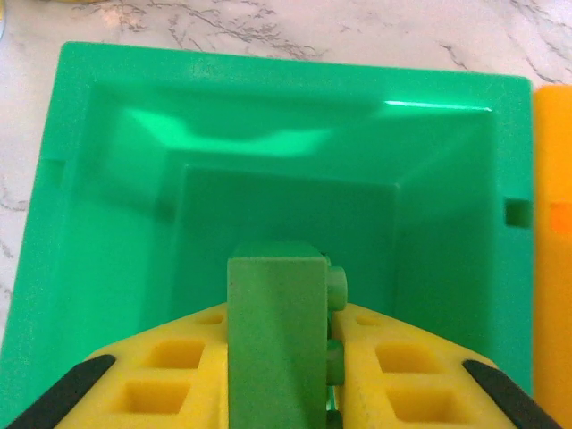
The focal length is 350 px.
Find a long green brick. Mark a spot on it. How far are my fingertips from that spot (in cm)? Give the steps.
Where the fingertips would meet: pixel (288, 322), depth ≈ 9.5 cm
Long green brick: pixel (277, 279), depth ≈ 6.7 cm
Ahead = object depth - fingertip depth = 6.7 - 9.5 = -2.8 cm
Right of the fingertips ≈ -0.2 cm
Down from the fingertips ≈ -1.7 cm
Total distance = sqrt(ahead^2 + right^2 + down^2) = sqrt((-2.8)^2 + (-0.2)^2 + (-1.7)^2) = 3.3 cm
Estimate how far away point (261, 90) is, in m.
0.086
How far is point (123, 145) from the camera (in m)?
0.107
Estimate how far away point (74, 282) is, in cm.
9.3
